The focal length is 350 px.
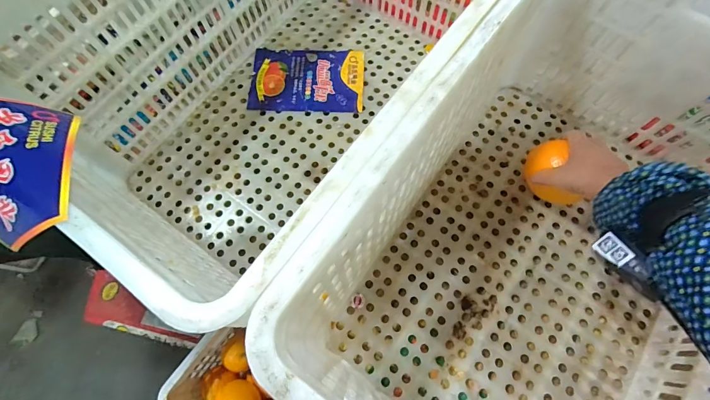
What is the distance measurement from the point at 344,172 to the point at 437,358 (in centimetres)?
35.0

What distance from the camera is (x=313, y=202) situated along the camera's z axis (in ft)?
0.852

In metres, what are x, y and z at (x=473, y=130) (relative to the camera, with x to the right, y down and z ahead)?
(0.215, -0.126, 0.635)

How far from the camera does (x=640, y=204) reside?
0.347m

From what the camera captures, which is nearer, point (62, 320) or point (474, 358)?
point (474, 358)

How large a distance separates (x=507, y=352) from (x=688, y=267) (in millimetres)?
287

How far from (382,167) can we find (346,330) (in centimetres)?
32.1

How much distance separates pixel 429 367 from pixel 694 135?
545 millimetres

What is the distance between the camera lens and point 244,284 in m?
0.238

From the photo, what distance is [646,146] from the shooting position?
60.2 centimetres

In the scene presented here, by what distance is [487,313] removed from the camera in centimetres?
51.6

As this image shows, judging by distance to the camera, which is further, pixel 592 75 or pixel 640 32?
pixel 592 75

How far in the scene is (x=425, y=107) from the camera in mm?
287

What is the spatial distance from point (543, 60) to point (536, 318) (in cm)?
42.2

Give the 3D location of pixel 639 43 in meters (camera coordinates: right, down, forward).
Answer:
(0.397, -0.218, 0.490)

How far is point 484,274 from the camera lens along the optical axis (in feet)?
1.766

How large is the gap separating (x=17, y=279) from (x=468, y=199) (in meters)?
1.611

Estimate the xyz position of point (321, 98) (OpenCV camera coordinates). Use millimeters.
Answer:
(-62, -188, 648)

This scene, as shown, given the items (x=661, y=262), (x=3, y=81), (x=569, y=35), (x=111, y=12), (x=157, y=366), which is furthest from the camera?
(x=157, y=366)

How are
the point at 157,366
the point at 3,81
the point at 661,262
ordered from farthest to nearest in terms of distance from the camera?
1. the point at 157,366
2. the point at 3,81
3. the point at 661,262

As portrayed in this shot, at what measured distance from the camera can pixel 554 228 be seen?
0.567m

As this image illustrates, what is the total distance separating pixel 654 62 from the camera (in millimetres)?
497

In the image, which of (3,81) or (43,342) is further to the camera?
(43,342)
